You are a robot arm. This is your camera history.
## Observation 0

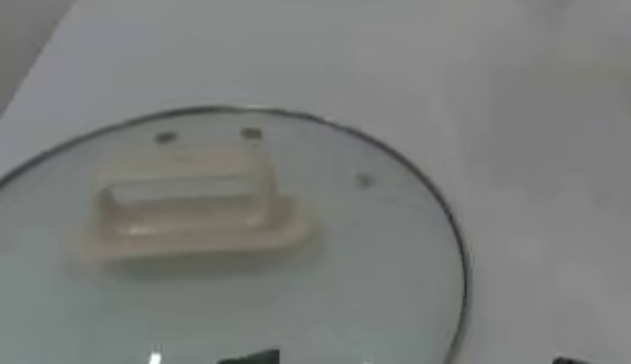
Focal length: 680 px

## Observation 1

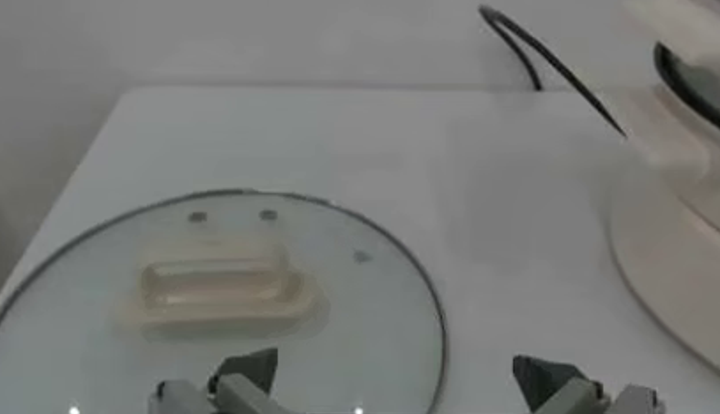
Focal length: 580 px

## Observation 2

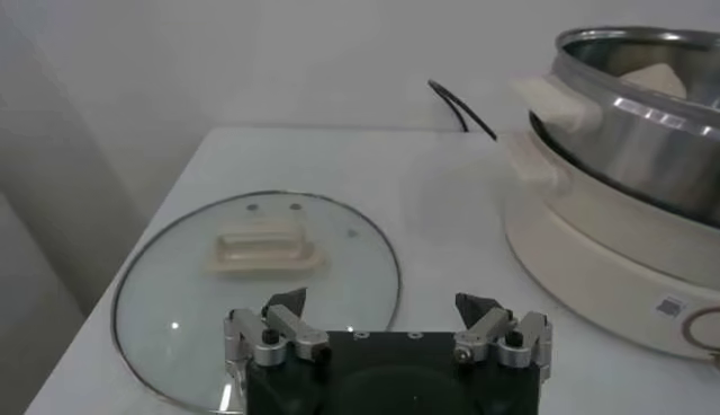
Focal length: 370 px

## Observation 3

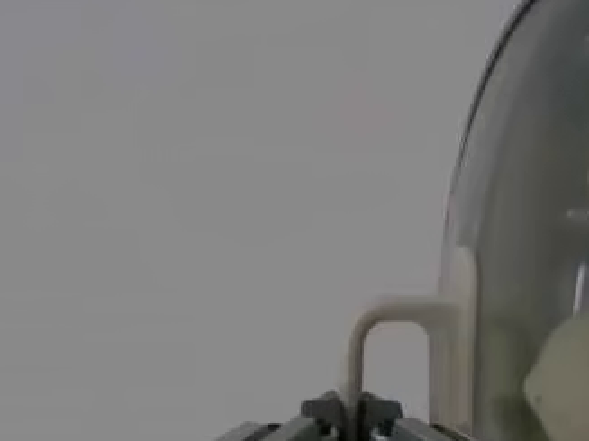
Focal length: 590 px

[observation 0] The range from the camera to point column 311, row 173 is 0.413 m.
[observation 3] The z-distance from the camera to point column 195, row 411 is 0.484 m.
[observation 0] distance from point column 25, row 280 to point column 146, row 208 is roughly 0.075 m
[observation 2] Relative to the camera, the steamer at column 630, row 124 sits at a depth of 0.274 m.
